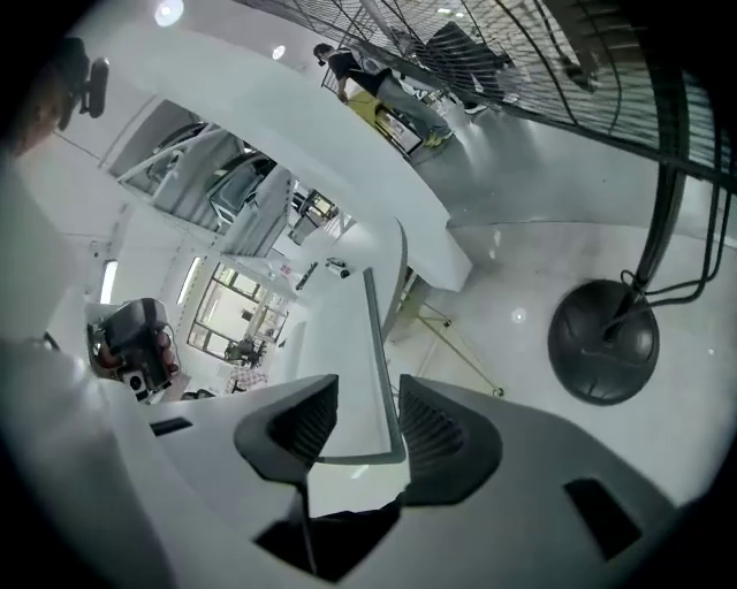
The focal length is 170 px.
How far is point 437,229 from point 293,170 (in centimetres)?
64.1

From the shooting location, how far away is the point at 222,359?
4020mm

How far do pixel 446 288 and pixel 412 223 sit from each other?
0.427m

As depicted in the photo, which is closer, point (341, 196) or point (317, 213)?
point (341, 196)

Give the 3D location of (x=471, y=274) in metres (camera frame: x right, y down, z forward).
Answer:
(0.542, -0.083, 0.838)

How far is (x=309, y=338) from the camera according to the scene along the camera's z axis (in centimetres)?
23.9

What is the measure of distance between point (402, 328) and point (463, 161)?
1.178 m

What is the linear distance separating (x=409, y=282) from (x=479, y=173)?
30.23 inches

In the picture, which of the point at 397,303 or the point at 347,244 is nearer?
the point at 397,303

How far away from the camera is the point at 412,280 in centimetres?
113.0

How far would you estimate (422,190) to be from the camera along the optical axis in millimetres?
636

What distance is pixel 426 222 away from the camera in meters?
0.676

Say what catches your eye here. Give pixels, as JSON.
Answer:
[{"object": "notebook", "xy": [346, 379]}]

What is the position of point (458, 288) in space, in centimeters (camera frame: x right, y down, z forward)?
(46.8, -1.0, 84.5)

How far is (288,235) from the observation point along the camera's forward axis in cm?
432.5

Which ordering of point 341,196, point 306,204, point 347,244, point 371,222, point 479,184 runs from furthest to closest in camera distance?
point 306,204
point 479,184
point 341,196
point 347,244
point 371,222

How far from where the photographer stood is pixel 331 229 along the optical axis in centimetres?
108.0

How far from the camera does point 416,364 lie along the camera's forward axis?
0.846 m
